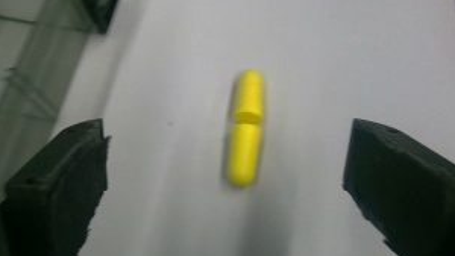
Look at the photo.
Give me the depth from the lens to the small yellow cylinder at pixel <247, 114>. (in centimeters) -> About 13.9 cm
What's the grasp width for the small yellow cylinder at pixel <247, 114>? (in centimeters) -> About 1.0 cm
